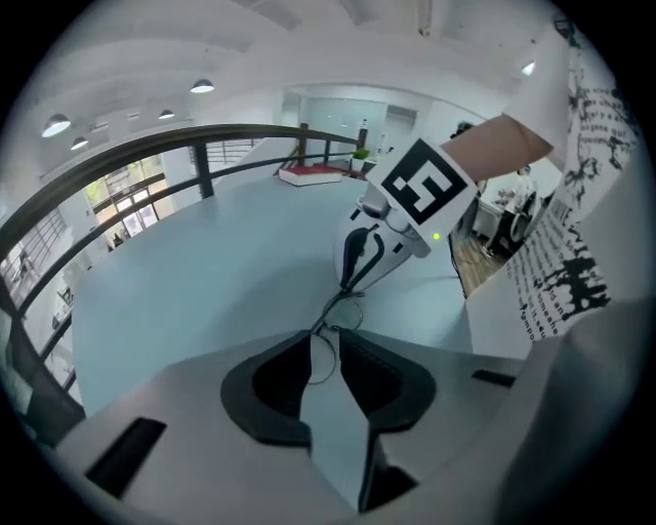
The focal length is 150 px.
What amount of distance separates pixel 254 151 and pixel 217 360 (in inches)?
148.21

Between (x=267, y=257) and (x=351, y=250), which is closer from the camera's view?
(x=351, y=250)

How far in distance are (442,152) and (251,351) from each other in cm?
26.7

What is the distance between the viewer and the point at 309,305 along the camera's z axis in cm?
21.2

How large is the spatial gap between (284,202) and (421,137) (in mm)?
442

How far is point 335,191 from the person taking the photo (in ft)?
2.01

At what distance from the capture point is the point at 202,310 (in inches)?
7.01

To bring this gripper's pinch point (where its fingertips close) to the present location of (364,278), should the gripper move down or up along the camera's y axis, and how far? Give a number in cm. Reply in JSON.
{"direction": "up", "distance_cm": 2.6}

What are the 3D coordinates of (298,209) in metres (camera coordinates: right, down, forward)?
(-0.081, -0.142, 0.439)

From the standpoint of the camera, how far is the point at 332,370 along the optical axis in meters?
0.15

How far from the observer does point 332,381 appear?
0.14 metres

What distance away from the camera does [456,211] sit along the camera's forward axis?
3.83 inches

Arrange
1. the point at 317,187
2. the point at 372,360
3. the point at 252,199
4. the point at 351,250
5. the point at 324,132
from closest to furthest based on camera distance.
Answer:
the point at 372,360 < the point at 351,250 < the point at 252,199 < the point at 317,187 < the point at 324,132

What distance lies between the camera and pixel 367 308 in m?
0.22

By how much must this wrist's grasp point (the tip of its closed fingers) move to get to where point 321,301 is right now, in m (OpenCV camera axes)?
(-0.015, 0.010, 0.108)

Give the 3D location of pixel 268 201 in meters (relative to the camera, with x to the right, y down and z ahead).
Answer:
(-0.190, -0.184, 0.469)

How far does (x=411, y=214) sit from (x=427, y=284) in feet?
0.68

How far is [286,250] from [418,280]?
0.865ft

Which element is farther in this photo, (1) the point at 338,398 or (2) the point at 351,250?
(2) the point at 351,250

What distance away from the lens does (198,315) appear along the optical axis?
0.17 metres

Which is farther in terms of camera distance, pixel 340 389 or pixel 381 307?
pixel 381 307

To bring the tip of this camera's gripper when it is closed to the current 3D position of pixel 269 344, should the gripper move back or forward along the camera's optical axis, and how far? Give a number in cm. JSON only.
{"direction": "forward", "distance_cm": 5.2}

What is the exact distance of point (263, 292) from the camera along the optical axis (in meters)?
0.22

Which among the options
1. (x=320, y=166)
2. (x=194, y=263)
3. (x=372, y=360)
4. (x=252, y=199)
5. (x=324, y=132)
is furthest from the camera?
(x=324, y=132)

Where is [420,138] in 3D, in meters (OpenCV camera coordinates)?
(0.074, -0.094, 0.093)

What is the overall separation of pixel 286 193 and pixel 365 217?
45.6 centimetres

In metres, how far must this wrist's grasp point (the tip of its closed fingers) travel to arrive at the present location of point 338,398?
0.09
